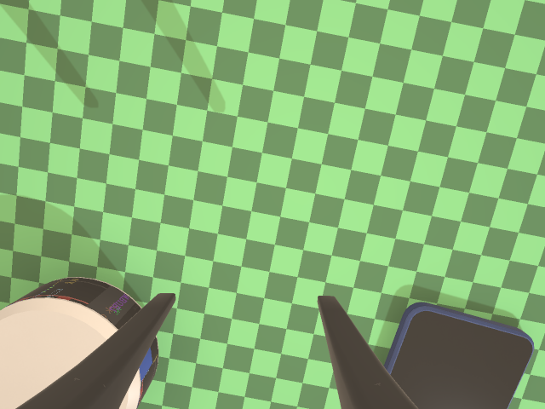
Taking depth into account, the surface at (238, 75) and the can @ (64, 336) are 15.0 centimetres apart.
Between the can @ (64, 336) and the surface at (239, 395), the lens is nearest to the can @ (64, 336).
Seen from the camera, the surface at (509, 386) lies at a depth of 19.3 centimetres.
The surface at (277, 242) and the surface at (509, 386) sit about 15.0 centimetres from each other.
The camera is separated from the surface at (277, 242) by 19.0 centimetres.
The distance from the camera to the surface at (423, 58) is 17.3 centimetres.
